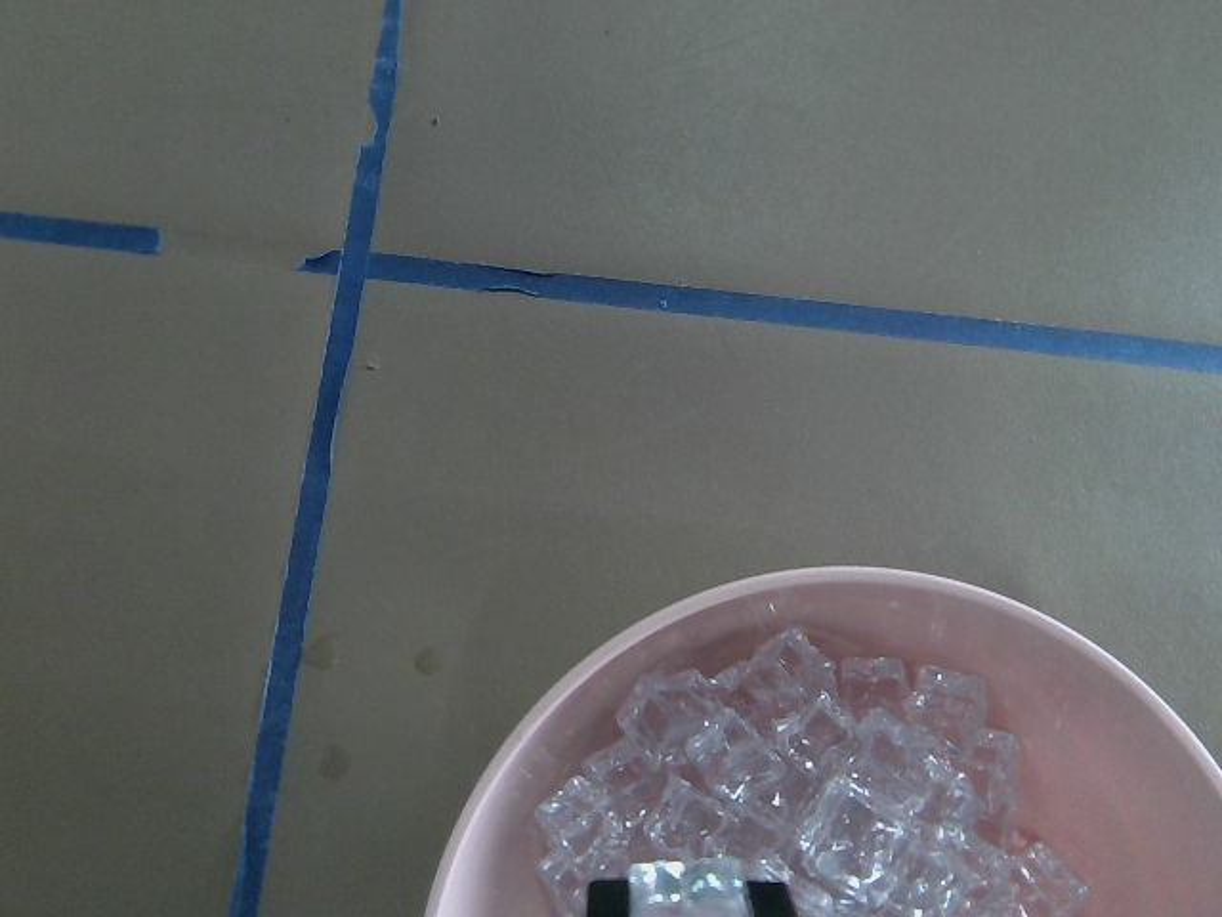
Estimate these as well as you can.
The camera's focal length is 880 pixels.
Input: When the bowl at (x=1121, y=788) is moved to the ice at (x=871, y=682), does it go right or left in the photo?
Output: Left
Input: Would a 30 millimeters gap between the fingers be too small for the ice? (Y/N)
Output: N
